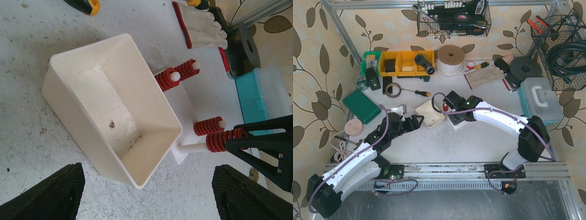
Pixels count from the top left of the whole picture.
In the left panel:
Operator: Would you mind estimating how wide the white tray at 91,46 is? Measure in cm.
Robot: 12.1 centimeters.
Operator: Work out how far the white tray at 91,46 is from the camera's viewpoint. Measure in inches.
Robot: 6.8 inches.
